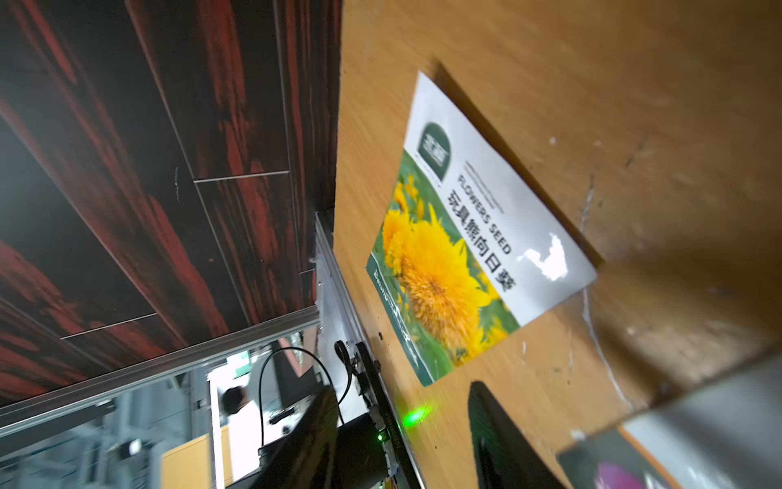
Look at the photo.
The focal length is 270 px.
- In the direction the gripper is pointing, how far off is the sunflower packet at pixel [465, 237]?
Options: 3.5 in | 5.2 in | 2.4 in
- 2.4 in
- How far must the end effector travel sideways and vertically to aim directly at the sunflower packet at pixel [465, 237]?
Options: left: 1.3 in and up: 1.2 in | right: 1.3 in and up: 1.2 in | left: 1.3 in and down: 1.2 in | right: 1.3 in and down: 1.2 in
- right: 1.3 in and up: 1.2 in
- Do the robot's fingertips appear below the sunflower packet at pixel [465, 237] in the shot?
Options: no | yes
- yes
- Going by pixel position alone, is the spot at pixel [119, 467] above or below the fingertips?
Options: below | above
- below
